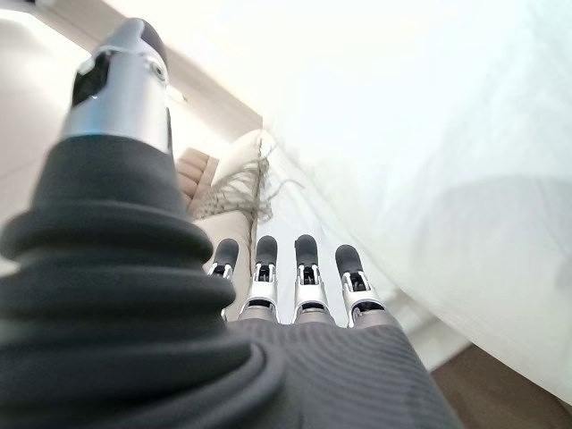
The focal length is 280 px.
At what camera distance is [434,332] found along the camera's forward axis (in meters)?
0.43

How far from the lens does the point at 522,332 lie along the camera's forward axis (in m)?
0.25

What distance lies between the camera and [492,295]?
26.1 cm

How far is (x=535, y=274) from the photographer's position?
0.24m

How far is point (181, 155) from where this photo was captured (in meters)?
1.84

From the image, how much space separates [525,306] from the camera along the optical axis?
24.4 cm

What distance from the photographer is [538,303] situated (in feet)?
0.78

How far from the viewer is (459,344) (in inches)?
16.95

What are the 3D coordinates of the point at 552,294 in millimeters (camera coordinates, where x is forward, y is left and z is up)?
(230, -228, -79)

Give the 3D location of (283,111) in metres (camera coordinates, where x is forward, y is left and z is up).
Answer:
(1.050, -0.059, 0.322)

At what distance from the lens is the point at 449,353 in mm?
437
